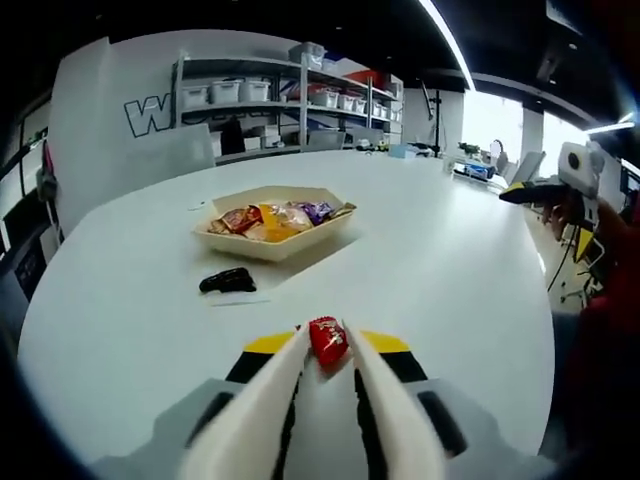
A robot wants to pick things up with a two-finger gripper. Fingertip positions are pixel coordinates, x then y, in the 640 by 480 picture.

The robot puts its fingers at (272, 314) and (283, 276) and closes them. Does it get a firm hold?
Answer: No

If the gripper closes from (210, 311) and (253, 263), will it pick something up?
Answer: No

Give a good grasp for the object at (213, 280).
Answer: [[207, 272], [213, 313]]

